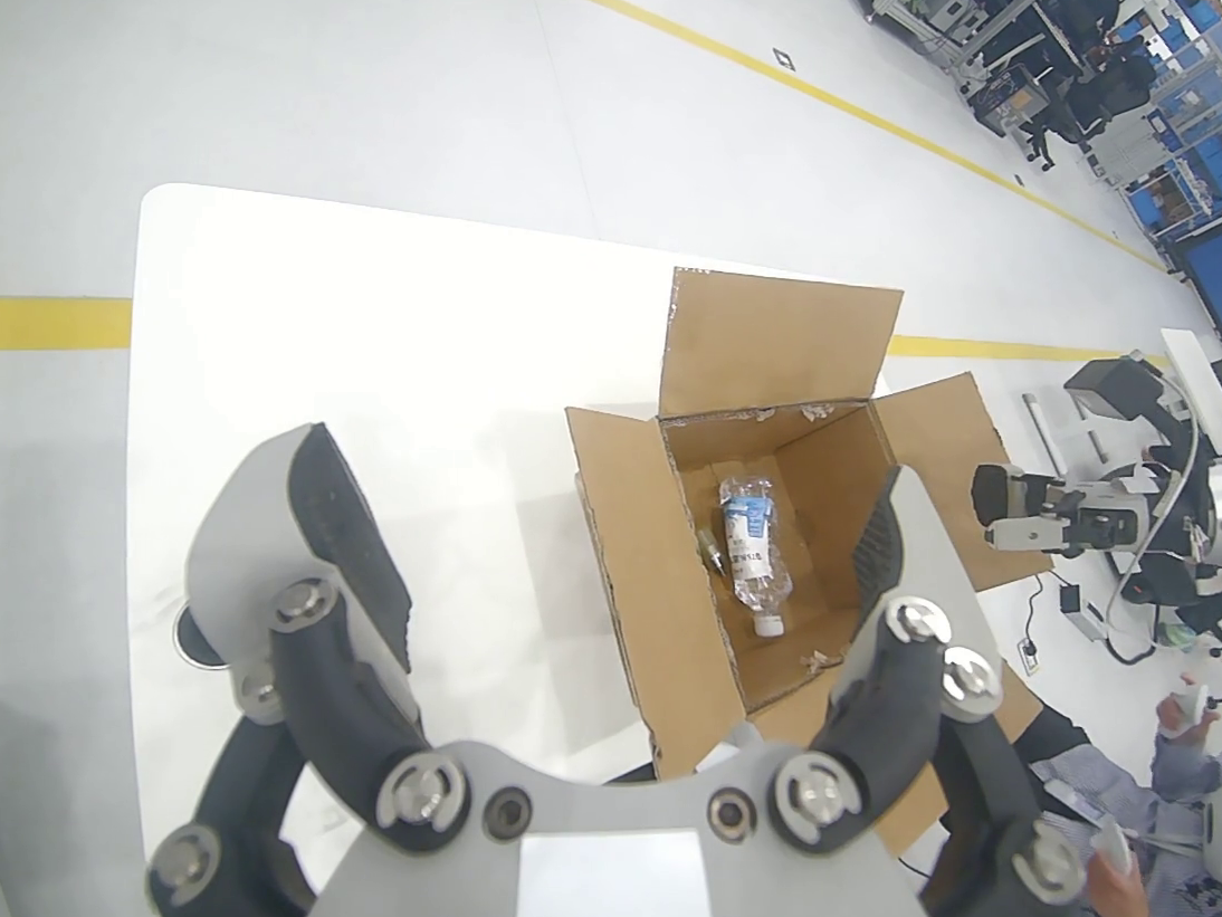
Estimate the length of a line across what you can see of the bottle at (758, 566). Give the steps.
Actual span ≈ 17.8 cm
Edges: (743, 476), (771, 637)
Apparent span = √((771 - 743)² + (637 - 476)²) = 163 px
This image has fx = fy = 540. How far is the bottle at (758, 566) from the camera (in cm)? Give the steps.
Distance = focal length × actual span / apparent span = 540 × 17.8 / 163 = 59.0 cm
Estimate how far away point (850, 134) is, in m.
2.893
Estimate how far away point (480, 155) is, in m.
1.474
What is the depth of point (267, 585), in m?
0.082
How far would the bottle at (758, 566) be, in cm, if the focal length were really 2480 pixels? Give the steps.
Distance = focal length × actual span / apparent span = 2480 × 17.8 / 163 = 270.8 cm
